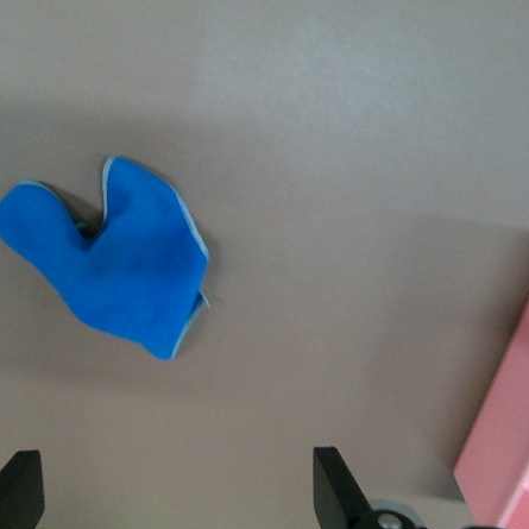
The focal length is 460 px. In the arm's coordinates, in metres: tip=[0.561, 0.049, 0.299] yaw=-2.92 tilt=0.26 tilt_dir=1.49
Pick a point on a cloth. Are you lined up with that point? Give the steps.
Cloth: at (113, 263)
Going straight down, the gripper lands at: (220, 237)
Error right in the picture ~ -0.099 m
Error up in the picture ~ -0.018 m
Picture right, in the arm's axes = (cos(yaw), sin(yaw)) = (cos(-2.92), sin(-2.92)) = (-0.976, -0.220)
Picture up, in the arm's axes = (-sin(yaw), cos(yaw)) = (0.220, -0.976)
Move = error right * picture right + error up * picture up = -0.099 * (-0.976, -0.220) + (-0.018) * (0.220, -0.976) = (0.093, 0.039) m
Target = tip + move = (0.561, 0.049) + (0.093, 0.039) = (0.654, 0.088) m
Length of the move = sqrt(0.093**2 + 0.039**2) = 0.101 m
Lined up (within 0.02 m)? 0.101 >= 0.02, so no
